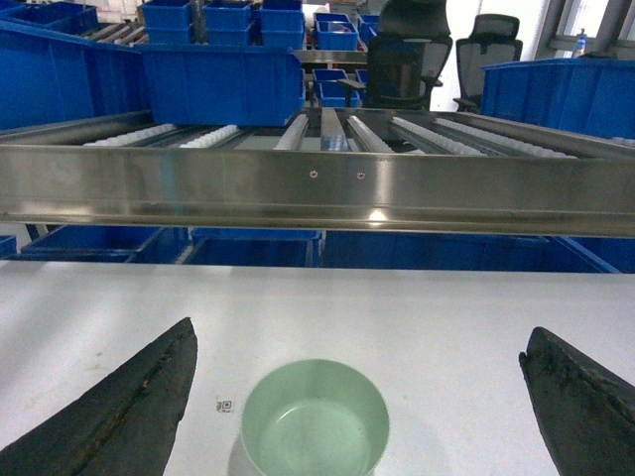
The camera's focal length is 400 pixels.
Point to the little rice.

no little rice in this image

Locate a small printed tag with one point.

(225, 405)

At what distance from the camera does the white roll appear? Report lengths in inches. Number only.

can't see any white roll

